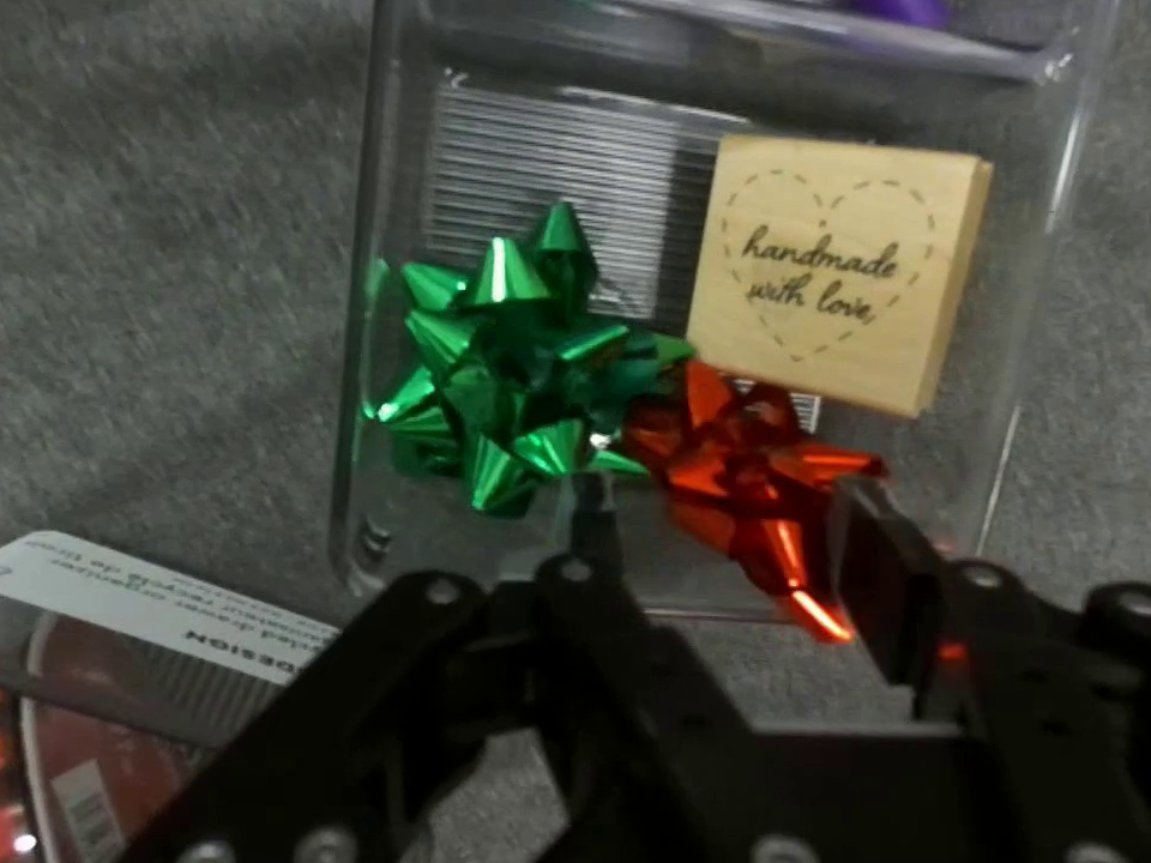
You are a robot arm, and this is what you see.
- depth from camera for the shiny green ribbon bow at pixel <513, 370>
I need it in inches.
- It's about 7.0 in away.
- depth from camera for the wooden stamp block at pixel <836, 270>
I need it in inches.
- It's about 7.0 in away.
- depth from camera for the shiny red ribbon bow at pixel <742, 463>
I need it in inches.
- It's about 6.9 in away.
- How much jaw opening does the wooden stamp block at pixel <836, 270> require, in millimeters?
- Around 54 mm, I'd say.
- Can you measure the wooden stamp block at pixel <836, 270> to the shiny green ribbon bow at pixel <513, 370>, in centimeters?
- About 6.8 cm.
